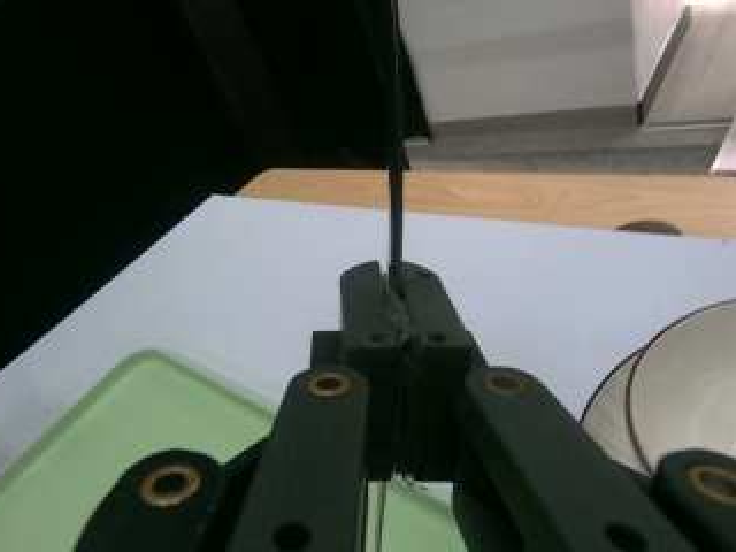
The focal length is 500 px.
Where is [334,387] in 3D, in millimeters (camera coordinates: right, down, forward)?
(-5, 16, 74)

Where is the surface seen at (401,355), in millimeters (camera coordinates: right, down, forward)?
(5, 13, 83)

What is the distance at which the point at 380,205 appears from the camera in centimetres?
56.0

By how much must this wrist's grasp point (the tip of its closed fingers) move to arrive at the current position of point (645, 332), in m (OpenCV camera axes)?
(0.157, 0.024, 0.184)

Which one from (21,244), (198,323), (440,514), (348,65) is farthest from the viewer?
(348,65)

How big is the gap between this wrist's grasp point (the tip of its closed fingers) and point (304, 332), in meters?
0.302

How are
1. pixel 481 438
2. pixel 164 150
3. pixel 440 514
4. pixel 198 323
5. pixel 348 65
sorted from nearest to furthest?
1. pixel 481 438
2. pixel 440 514
3. pixel 198 323
4. pixel 164 150
5. pixel 348 65

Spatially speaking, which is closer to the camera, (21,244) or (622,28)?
(21,244)

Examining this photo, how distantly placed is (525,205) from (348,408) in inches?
17.01

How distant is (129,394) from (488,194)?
0.383m

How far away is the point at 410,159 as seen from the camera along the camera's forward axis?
6.760ft

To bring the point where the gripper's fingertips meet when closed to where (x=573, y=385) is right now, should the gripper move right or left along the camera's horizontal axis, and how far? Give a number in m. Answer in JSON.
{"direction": "right", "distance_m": 0.112}

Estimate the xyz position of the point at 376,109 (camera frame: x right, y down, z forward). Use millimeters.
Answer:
(23, -507, 1520)

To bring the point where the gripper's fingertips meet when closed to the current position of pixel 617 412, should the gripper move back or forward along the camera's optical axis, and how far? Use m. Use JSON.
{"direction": "forward", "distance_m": 0.128}

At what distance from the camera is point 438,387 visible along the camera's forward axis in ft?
0.268

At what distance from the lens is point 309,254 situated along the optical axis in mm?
498

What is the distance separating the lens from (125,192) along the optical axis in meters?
1.227

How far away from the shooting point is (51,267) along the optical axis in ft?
3.622

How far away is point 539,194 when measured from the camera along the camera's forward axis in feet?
1.545

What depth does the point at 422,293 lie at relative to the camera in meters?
0.099

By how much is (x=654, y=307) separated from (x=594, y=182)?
0.182 metres

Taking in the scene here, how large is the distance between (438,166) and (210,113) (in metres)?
0.898

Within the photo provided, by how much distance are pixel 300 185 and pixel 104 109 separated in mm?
773

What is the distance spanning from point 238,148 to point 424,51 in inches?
33.37

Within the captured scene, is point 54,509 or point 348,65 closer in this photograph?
point 54,509

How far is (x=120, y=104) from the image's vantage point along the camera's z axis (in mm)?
1193

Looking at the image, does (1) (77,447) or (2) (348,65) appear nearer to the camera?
(1) (77,447)
